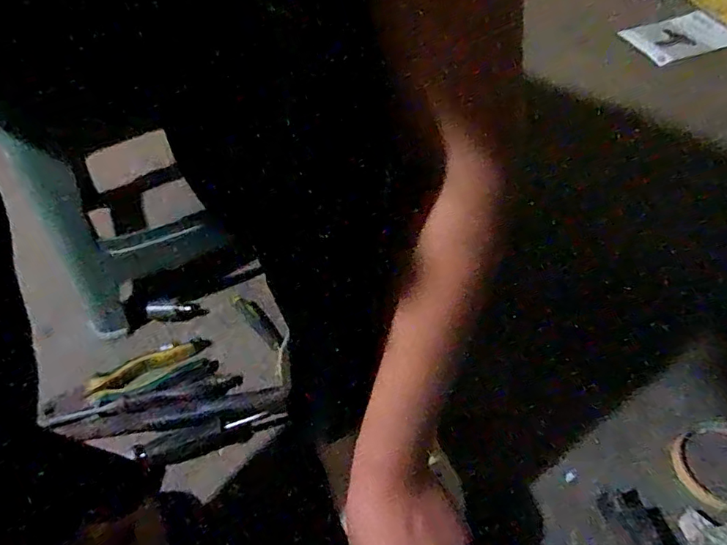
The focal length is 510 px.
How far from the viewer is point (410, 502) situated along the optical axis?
336 mm

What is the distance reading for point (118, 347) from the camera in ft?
1.967

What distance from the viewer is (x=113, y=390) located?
55.2 cm

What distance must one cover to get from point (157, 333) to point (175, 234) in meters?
0.125

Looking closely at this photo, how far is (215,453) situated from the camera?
51.6 centimetres

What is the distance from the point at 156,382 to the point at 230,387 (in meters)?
0.082

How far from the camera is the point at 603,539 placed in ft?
1.389

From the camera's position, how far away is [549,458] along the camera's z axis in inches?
18.12

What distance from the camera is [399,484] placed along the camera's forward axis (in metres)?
0.334

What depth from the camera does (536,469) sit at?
46.6 cm

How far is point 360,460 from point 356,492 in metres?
0.025

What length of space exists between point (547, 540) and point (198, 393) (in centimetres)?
37.6

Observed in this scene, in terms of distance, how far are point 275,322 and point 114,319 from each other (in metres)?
0.187

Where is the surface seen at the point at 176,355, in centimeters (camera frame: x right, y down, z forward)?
(-21.4, 9.6, 58.6)

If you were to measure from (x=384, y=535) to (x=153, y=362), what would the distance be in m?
0.361

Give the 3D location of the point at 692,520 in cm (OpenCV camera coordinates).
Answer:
(28.5, 21.5, 42.8)

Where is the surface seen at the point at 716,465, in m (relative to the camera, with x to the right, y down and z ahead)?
(0.334, 0.183, 0.469)

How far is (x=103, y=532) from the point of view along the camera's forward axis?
1.105ft
